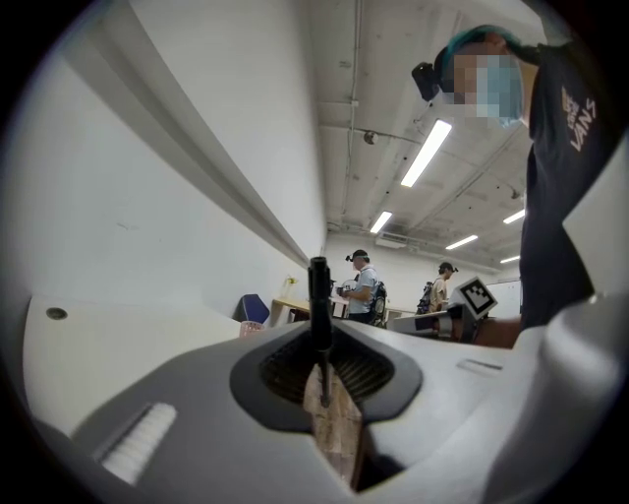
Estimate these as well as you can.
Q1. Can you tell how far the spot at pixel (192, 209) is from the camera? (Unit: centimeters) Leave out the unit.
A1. 56.7

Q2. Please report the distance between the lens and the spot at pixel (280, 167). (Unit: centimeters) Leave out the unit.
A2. 102.8

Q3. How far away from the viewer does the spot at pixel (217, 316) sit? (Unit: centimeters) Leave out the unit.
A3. 62.0

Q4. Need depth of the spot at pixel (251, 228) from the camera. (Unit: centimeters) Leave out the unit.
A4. 110.3

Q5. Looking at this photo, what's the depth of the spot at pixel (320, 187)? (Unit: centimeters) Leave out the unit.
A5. 266.8

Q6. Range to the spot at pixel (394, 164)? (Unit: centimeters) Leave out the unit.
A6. 213.2

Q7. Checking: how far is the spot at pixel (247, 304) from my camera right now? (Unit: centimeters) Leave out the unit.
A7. 108.2

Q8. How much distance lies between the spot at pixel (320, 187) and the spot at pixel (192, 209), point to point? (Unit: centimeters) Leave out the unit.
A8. 241.5

